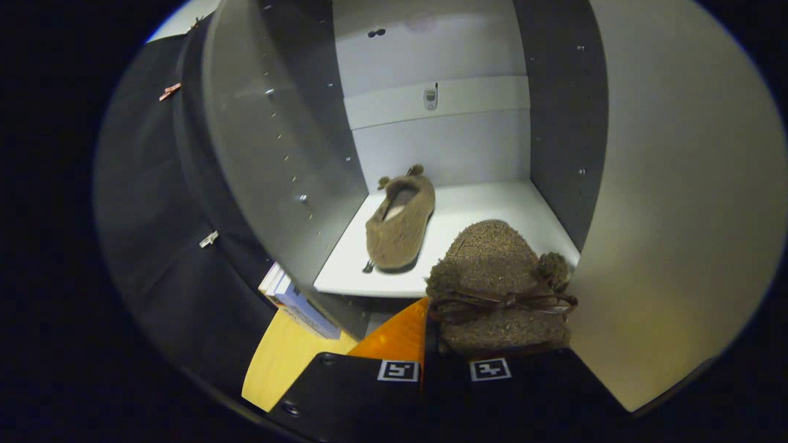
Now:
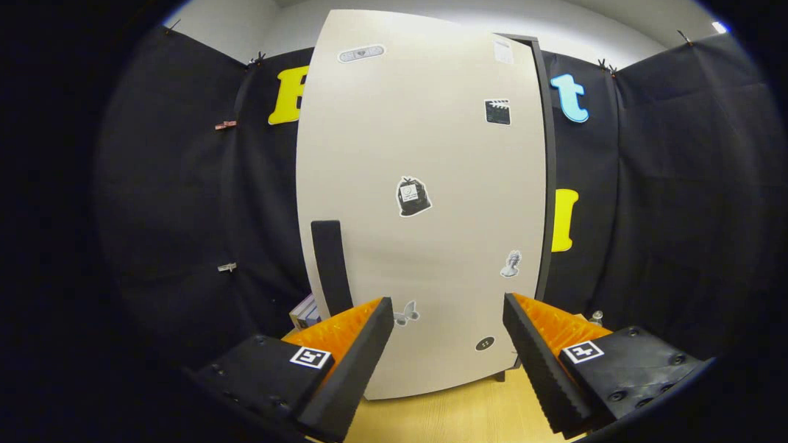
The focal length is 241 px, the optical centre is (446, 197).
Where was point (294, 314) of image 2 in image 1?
[263, 288]
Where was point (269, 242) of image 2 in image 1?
hidden
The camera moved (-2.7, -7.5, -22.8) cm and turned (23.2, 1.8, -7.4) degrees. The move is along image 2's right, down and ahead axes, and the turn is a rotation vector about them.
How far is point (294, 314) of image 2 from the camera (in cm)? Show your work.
Match in image 1: (263, 288)
Lens distortion: too large to triangulate
Depth ≈ 48.5 cm
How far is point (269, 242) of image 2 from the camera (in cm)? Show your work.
Match in image 1: hidden, so can't triangulate
Depth ≈ 80.0 cm
